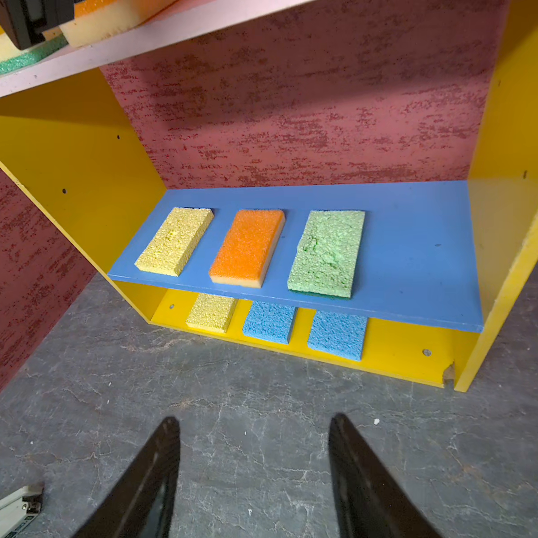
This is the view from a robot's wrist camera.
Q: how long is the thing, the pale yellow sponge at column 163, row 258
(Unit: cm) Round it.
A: 12 centimeters
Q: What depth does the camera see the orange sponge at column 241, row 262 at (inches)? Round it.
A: 15 inches
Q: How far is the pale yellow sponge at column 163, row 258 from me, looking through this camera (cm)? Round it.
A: 44 centimeters
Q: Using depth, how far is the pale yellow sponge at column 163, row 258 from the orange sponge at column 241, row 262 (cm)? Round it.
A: 13 centimeters
